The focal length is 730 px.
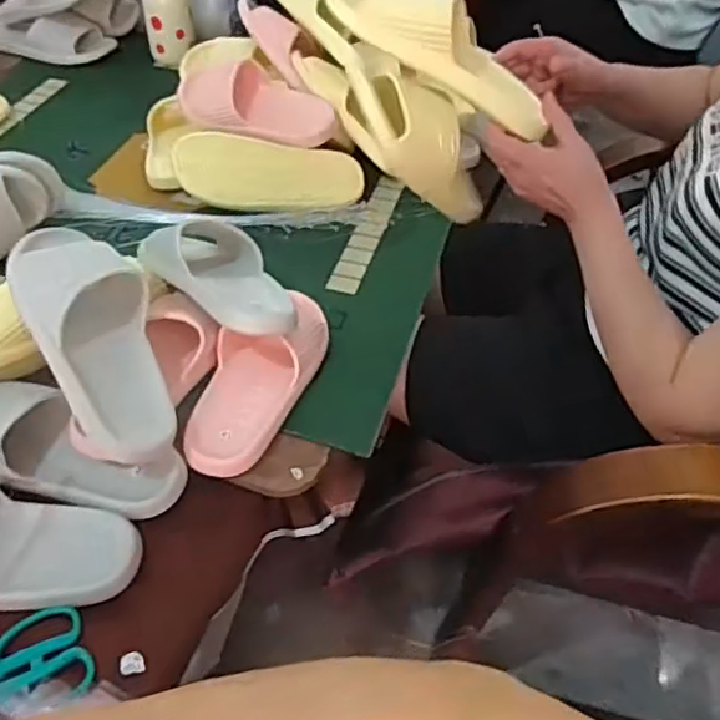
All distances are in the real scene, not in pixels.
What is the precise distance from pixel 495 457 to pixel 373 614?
47.5cm

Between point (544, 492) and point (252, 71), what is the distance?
73.4cm

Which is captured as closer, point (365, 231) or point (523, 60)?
point (523, 60)

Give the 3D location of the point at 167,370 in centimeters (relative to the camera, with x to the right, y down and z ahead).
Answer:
(-21.2, 1.1, 78.2)

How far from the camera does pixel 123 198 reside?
3.605ft

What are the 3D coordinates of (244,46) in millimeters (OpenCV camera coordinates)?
(-187, -504, 1142)

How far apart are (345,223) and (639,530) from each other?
550 mm

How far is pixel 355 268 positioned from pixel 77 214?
0.42 meters

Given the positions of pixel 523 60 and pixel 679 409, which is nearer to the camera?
pixel 679 409

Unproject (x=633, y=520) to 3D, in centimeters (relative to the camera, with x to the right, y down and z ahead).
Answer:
(27.1, 15.9, 74.5)

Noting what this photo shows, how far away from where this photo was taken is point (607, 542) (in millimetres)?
767

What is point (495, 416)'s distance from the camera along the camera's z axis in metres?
0.86

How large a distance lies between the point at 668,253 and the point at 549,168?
142mm

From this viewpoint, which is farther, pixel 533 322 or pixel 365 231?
pixel 365 231

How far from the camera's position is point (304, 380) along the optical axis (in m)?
0.78

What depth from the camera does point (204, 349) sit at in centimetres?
76.9

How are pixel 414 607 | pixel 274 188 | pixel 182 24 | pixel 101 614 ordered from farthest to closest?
pixel 182 24 > pixel 414 607 > pixel 274 188 > pixel 101 614

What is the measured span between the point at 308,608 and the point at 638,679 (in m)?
0.54

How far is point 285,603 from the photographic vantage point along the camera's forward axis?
1173 mm

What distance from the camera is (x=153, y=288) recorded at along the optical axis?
83.9 cm

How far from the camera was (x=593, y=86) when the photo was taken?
2.739 ft

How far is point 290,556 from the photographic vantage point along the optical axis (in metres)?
1.18

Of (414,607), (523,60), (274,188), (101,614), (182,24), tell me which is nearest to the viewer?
(101,614)
